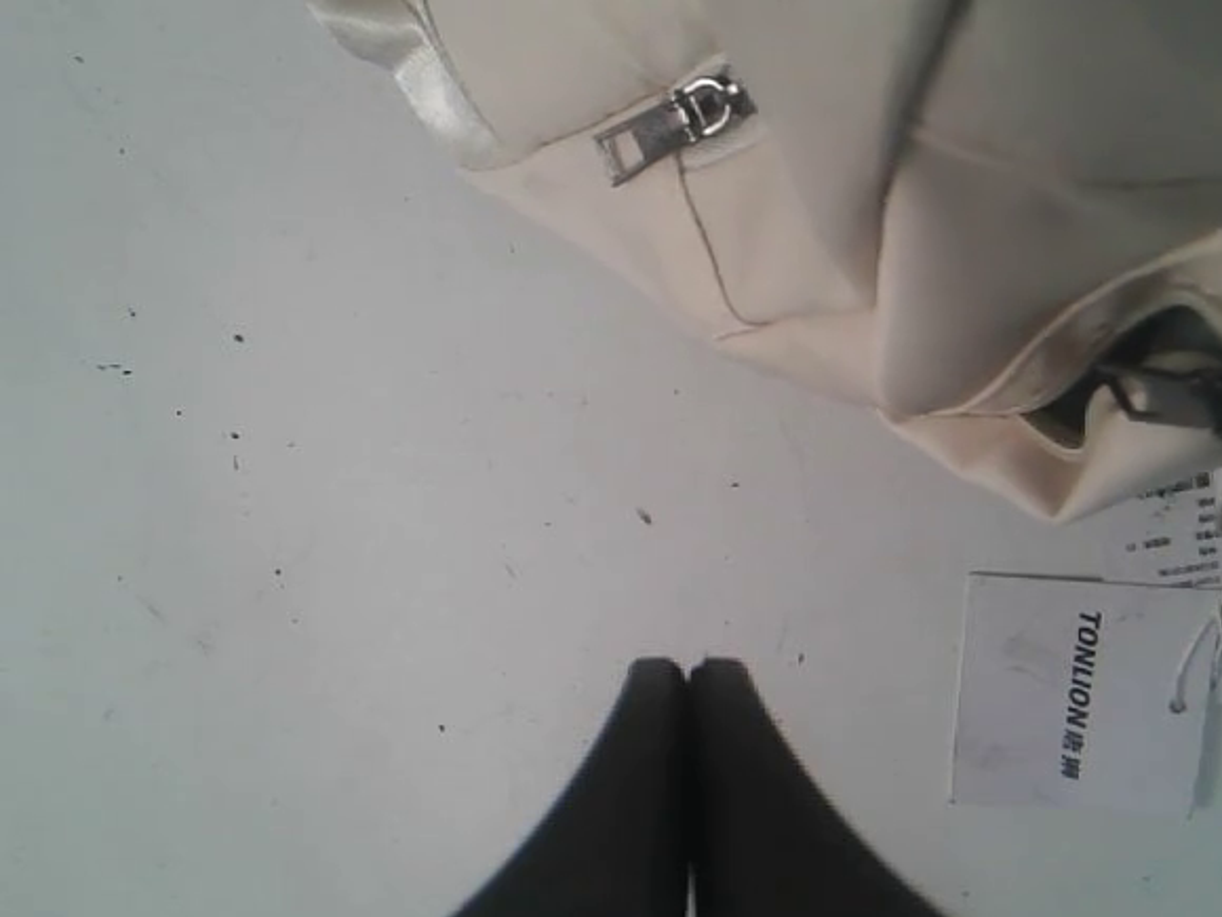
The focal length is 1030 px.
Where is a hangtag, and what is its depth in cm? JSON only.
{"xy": [1069, 662], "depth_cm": 29.5}
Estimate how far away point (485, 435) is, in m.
0.288
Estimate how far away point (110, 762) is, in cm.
30.5
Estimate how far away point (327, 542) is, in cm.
29.3
